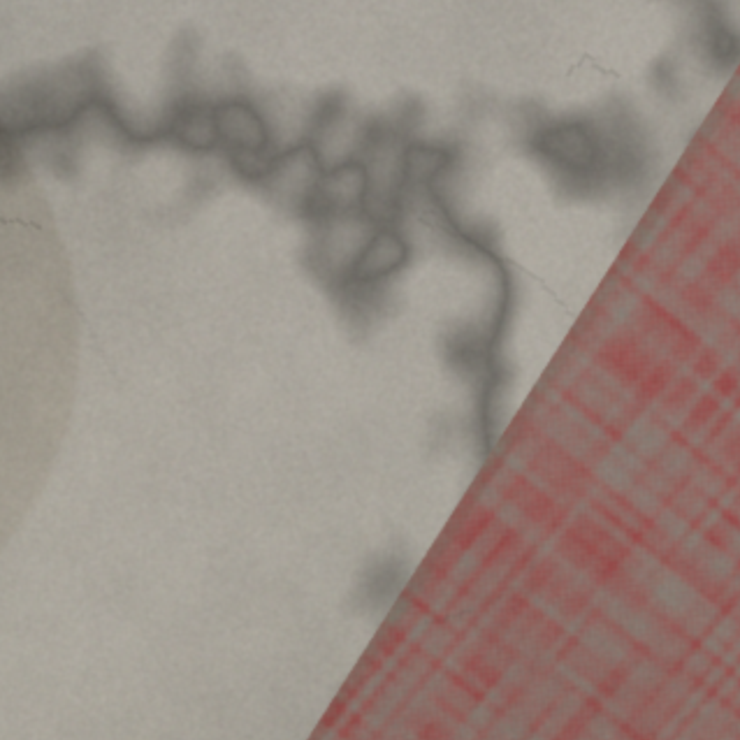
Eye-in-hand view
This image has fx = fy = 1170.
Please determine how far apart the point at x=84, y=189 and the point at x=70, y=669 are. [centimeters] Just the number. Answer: 6.4
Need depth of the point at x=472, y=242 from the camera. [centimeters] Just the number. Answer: 15.2
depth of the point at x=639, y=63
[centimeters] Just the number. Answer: 14.9
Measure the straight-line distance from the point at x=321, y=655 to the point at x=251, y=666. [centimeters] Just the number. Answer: 0.9
